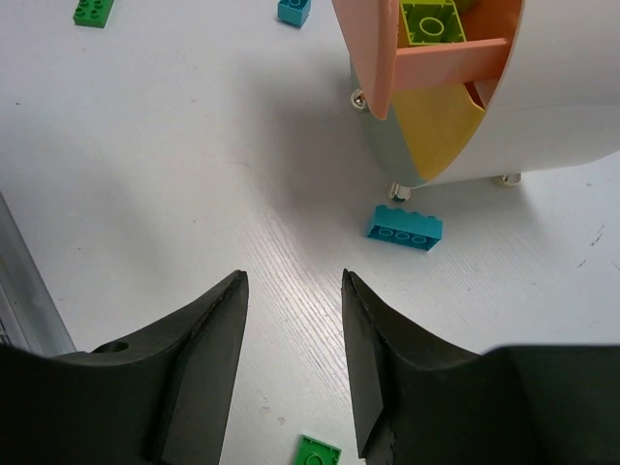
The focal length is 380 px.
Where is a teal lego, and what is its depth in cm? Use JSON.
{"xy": [399, 227], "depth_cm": 34.1}
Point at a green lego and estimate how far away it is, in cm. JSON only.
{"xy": [91, 14], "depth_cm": 42.6}
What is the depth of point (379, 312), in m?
0.10
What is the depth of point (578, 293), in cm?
36.8
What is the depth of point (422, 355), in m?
0.07
